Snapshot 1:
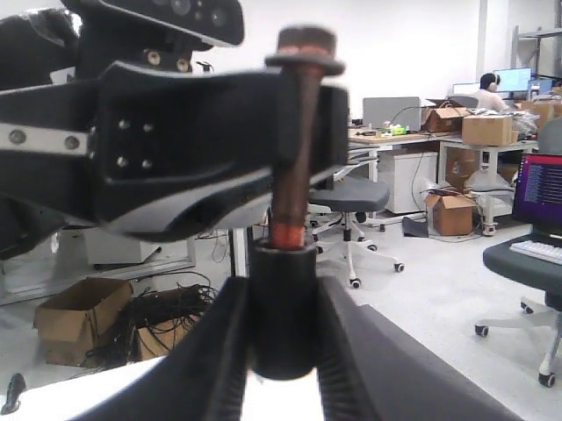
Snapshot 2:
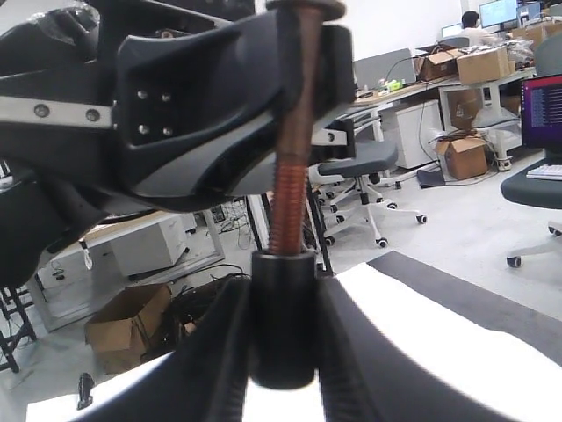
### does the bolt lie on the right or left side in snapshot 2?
left

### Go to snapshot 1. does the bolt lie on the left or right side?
left

